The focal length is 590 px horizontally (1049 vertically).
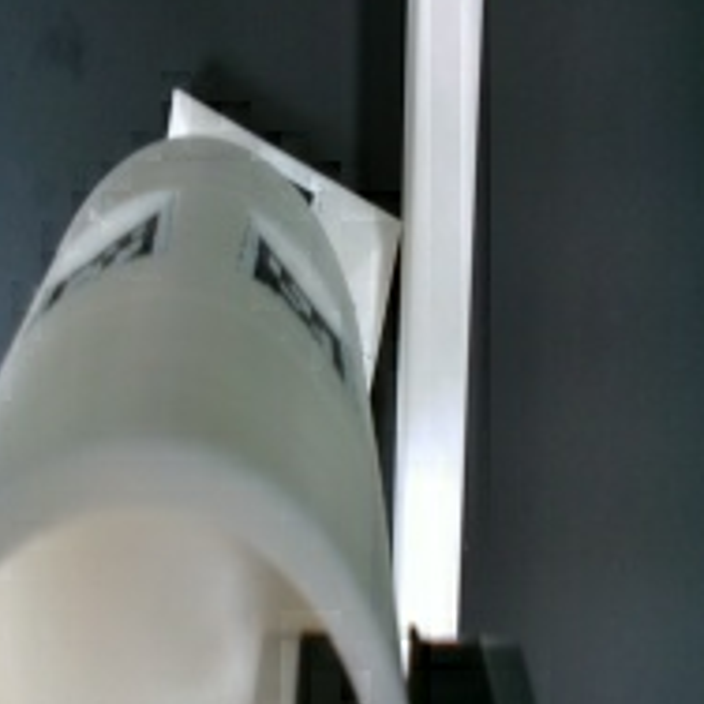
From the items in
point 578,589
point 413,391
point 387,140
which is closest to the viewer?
point 413,391

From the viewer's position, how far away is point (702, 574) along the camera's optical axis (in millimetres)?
248

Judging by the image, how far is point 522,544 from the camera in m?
0.24

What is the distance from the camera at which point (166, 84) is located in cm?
21.9

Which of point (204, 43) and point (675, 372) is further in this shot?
point (675, 372)

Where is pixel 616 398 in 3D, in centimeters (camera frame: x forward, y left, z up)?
(23.8, -10.5, -1.1)

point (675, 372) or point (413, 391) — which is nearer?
point (413, 391)

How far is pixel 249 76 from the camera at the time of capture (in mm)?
220

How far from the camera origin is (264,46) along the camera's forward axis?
219 mm

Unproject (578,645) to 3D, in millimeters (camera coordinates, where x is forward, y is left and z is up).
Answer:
(249, -95, -69)

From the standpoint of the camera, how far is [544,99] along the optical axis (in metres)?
0.23

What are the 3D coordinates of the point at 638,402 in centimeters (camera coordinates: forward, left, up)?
(23.9, -11.5, -1.1)

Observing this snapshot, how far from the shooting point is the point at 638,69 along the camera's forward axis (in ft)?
0.74

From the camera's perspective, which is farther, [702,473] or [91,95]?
[702,473]

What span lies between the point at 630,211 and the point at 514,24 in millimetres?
61

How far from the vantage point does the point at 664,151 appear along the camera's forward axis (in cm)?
22.9

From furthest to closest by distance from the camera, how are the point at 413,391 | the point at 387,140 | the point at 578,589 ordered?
1. the point at 578,589
2. the point at 387,140
3. the point at 413,391

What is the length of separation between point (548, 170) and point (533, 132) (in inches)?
0.39

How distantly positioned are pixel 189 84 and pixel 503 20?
0.12 m

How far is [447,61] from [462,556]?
0.11 metres

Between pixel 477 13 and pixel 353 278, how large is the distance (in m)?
0.07

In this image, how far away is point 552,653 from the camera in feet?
0.81
